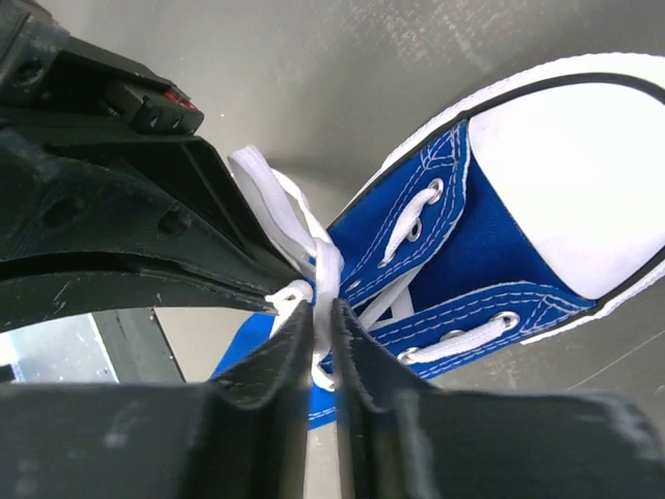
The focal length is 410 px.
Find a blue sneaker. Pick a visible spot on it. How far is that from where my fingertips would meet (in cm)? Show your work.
Where the fingertips would meet: pixel (322, 308), depth ~ 14.9 cm
Blue sneaker: pixel (509, 226), depth ~ 12.7 cm
Ahead = object depth - fingertip depth = 12.7 - 14.9 = -2.2 cm
Right of the fingertips ~ 5.9 cm
Down from the fingertips ~ -2.9 cm
Total distance = sqrt(ahead**2 + right**2 + down**2) = sqrt((-2.2)**2 + 5.9**2 + (-2.9)**2) = 6.9 cm
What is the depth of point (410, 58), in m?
0.180
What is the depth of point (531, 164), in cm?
12.1
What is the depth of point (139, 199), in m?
0.095
